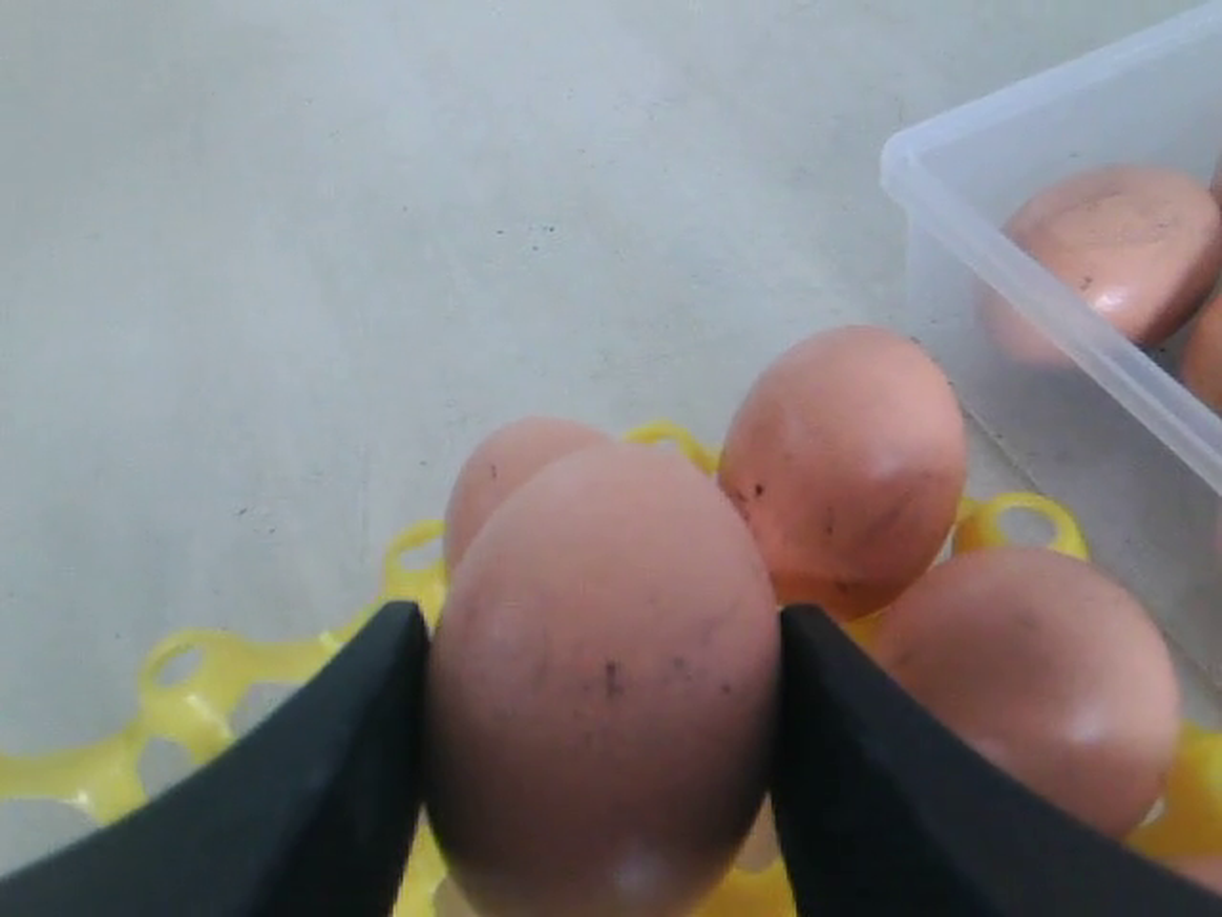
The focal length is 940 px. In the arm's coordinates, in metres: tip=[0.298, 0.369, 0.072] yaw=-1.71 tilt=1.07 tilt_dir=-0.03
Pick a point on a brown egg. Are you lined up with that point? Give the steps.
Brown egg: at (602, 725)
Going straight down, the gripper lands at: (603, 669)
Gap right in the picture: about 0.005 m
Gap up in the picture: about -0.019 m
Picture right, in the arm's axes = (cos(yaw), sin(yaw)) = (cos(-1.71), sin(-1.71)) = (-0.139, -0.990)
Picture up, in the arm's axes = (-sin(yaw), cos(yaw)) = (0.990, -0.139)
Move = gap right * picture right + gap up * picture up = 0.005 * (-0.139, -0.990) + (-0.019) * (0.990, -0.139) = (-0.020, -0.002) m
New position = tip + move = (0.298, 0.369) + (-0.020, -0.002) = (0.278, 0.367) m
Distance to move = sqrt((-0.020)^2 + (-0.002)^2) = 0.02010 m
Lined up (within 0.02 m)? 0.02010 >= 0.02, so no
